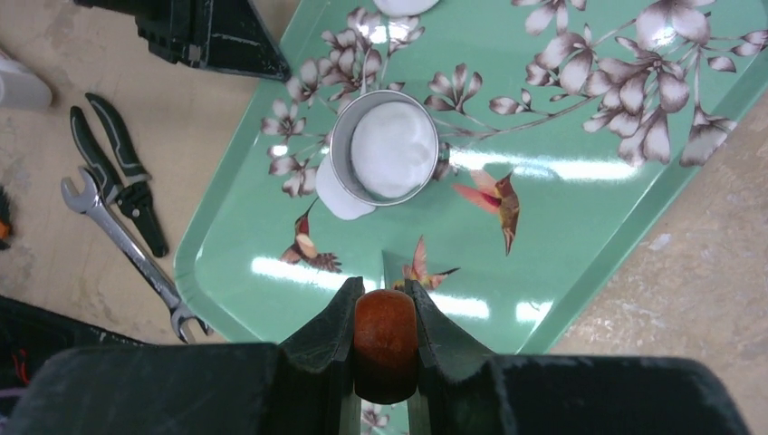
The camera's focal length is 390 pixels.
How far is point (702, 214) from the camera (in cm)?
27.1
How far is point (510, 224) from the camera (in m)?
0.30
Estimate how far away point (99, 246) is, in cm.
41.3
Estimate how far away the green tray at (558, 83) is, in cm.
30.7
